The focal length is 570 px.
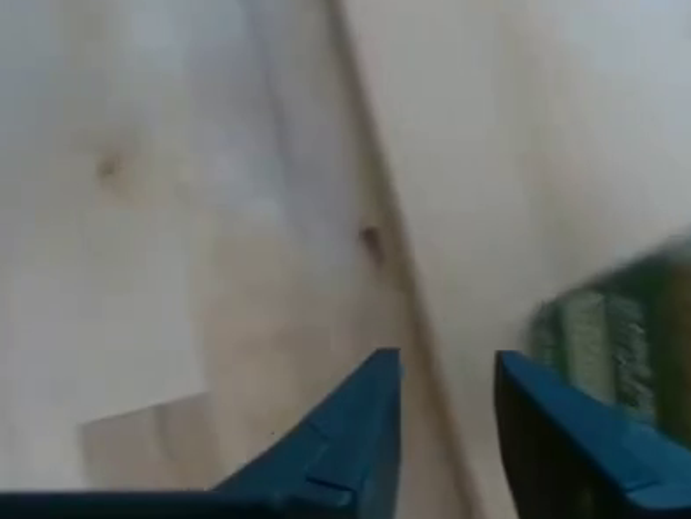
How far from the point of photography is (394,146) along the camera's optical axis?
18.4 cm

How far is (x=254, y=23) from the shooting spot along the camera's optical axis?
0.243 meters

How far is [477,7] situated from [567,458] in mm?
174

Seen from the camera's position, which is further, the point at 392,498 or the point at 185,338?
the point at 185,338

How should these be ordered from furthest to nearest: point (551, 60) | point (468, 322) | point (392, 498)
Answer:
point (551, 60)
point (468, 322)
point (392, 498)

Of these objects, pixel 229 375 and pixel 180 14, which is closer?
pixel 229 375

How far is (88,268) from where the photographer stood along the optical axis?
0.697ft

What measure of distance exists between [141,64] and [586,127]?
0.172m

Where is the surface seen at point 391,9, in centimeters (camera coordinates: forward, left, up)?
(19.7, -1.6, 8.6)

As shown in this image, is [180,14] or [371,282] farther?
[180,14]

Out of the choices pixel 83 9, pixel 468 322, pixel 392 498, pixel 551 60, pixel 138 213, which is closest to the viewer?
pixel 392 498

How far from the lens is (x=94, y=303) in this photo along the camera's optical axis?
0.209m

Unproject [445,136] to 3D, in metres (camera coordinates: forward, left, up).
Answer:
(0.186, -0.033, 0.040)

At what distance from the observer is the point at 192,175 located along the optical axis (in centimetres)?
22.4

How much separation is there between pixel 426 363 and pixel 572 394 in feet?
0.433

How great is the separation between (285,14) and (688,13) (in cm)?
15.9

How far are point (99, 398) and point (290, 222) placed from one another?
0.091 metres

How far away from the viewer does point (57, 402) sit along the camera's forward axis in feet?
0.657

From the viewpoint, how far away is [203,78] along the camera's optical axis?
0.235m

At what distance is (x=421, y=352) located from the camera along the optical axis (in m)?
0.212

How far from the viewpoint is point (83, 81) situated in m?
0.231

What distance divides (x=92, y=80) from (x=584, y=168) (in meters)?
0.188

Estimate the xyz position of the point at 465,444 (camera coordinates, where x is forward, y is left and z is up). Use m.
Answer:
(0.161, -0.035, -0.054)
